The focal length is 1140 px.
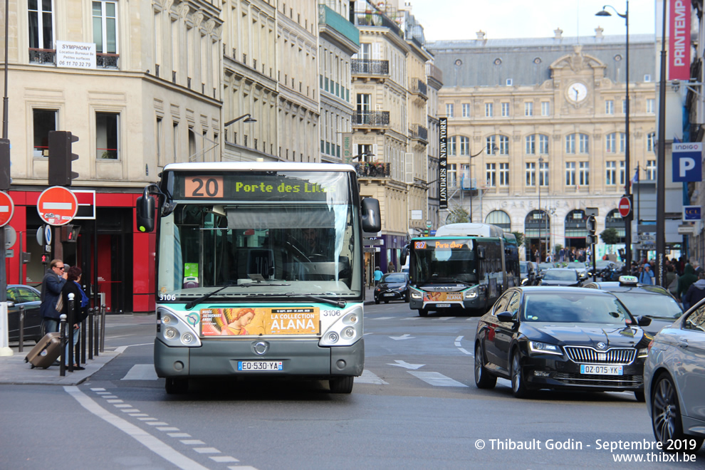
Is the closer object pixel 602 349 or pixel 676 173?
pixel 602 349

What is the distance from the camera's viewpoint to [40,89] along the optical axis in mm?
38531

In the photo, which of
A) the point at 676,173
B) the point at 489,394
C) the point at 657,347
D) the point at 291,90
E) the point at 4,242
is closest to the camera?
the point at 657,347

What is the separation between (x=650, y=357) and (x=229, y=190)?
555cm

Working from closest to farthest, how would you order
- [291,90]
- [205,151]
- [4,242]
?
[4,242], [205,151], [291,90]

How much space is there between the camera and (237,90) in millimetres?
52812

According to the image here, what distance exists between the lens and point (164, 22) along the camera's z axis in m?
42.3

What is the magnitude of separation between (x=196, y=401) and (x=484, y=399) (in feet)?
12.3

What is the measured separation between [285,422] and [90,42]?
30391 millimetres

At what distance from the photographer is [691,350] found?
30.0 feet

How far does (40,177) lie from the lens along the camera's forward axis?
126 ft

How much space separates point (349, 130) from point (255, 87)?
22.5 meters

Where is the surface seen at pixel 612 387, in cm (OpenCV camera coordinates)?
(322, 188, 1410)

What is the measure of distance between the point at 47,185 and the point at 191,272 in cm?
2698

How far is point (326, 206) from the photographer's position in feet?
44.5

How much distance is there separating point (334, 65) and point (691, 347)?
65300 mm

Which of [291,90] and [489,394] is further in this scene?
[291,90]

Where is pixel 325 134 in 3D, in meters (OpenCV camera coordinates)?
(-1.66, -6.20, 70.62)

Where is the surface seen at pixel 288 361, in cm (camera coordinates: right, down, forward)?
(-74, 145, 1304)

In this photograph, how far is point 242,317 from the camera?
13.1 m

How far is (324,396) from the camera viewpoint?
47.1 ft

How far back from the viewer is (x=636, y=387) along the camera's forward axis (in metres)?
14.2

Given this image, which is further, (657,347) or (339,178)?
(339,178)
